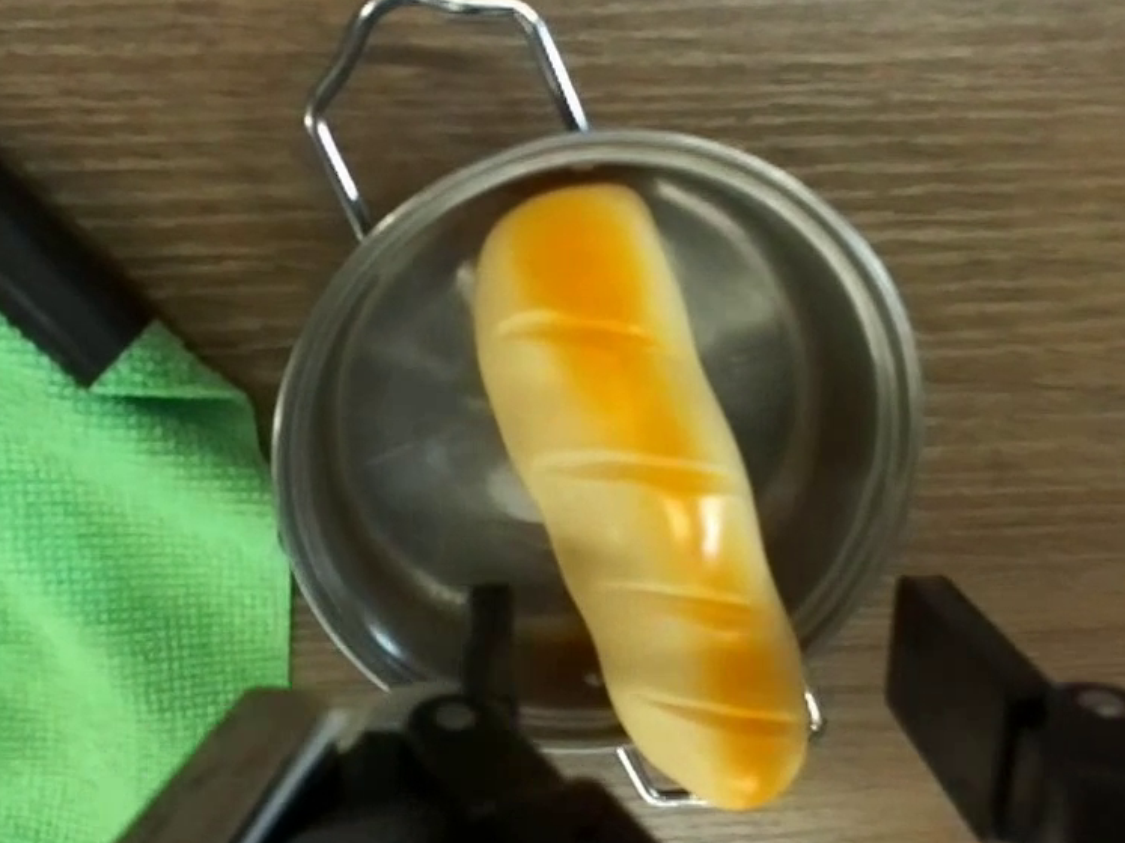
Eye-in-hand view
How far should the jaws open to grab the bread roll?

3.2 cm

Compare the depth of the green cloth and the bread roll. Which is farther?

the green cloth

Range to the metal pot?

19.1 cm

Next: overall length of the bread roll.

9.7 cm

